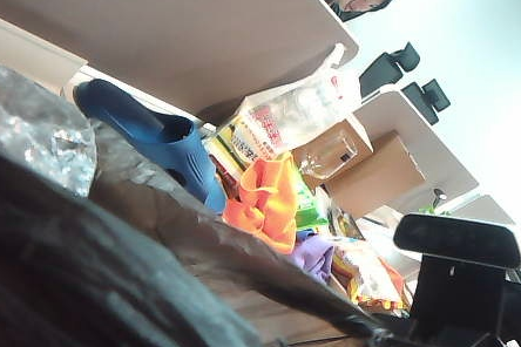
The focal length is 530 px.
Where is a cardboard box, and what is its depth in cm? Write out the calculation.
Location: (385, 175)
Endpoints: (334, 200), (410, 155)
Size in the image = sqrt((410 - 334)^2 + (200 - 155)^2) = 88 px
Real size: about 23.2 cm
Depth = focal length * real size / size in the image = 530 * 23.2 / 88 = 139.7 cm
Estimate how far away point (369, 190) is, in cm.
143.0
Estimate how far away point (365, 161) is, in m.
1.400
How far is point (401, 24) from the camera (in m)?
5.556
